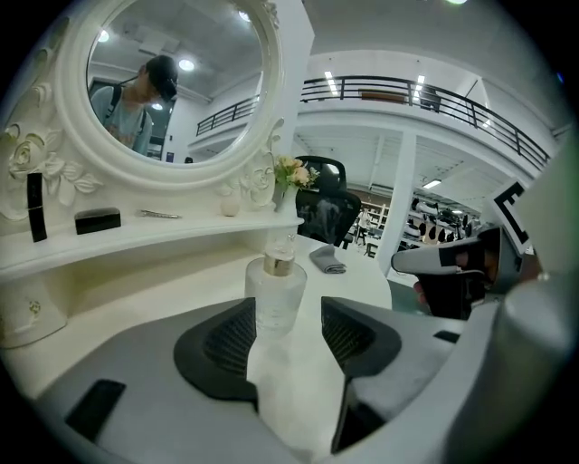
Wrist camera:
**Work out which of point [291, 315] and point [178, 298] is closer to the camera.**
point [291, 315]

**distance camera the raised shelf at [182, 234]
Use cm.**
15.6 centimetres

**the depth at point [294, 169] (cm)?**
48.0 centimetres

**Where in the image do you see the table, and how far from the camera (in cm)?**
[172, 294], 15.1 centimetres

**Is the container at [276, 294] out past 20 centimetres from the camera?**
no

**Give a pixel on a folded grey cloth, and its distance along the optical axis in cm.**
[327, 260], 33.0 centimetres

